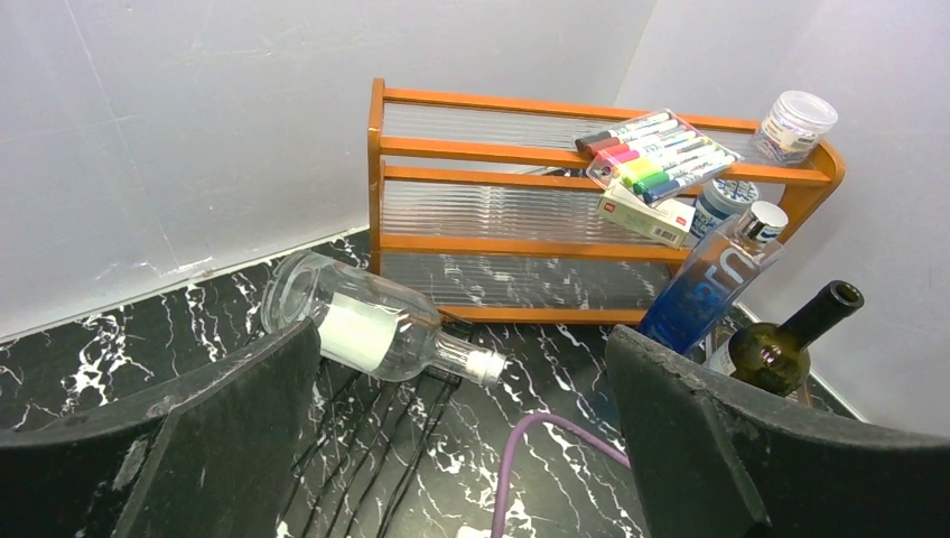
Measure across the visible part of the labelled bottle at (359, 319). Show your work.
Real size ~ 23.1 cm
Edges: (269, 282), (498, 376)
Size in the image = sqrt((498 - 269)**2 + (376 - 282)**2) = 248 px
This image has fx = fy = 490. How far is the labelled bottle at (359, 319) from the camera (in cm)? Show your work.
Distance = focal length * real size / size in the image = 490 * 23.1 / 248 = 45.6 cm
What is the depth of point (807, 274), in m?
0.71
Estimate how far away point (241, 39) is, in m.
0.52
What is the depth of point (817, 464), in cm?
5.9
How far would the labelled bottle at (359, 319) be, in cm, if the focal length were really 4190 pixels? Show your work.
Distance = focal length * real size / size in the image = 4190 * 23.1 / 248 = 390.3 cm
